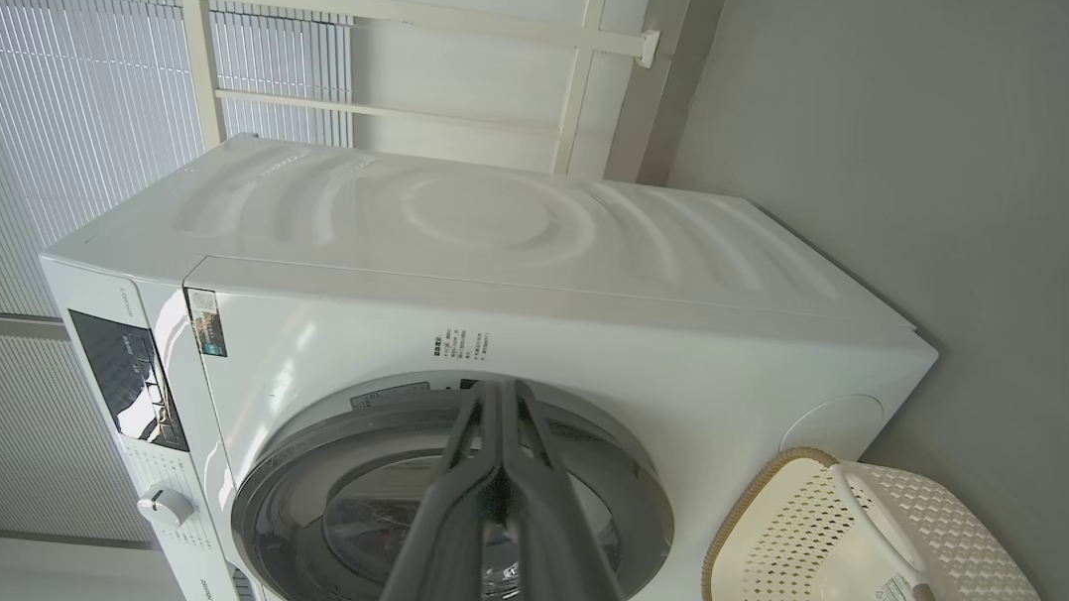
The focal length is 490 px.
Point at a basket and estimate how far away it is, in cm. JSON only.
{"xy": [803, 553], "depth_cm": 57.4}
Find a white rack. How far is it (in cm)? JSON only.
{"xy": [407, 18], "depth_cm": 107.4}
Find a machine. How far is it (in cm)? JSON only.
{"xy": [496, 226], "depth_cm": 54.7}
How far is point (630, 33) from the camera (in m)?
1.12
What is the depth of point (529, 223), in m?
0.57
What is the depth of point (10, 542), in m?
2.18
